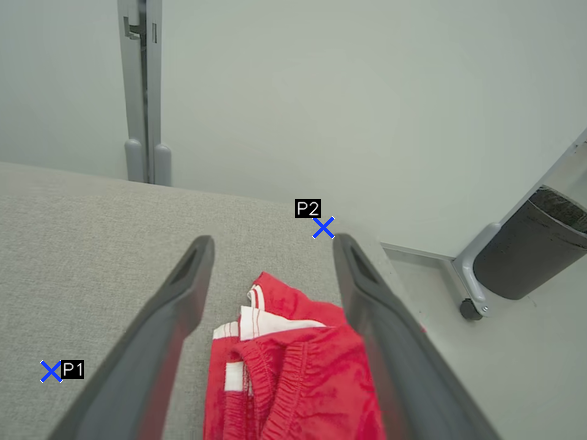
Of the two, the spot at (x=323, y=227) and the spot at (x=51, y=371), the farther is the spot at (x=323, y=227).
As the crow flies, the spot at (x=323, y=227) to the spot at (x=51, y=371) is 36.6 cm.
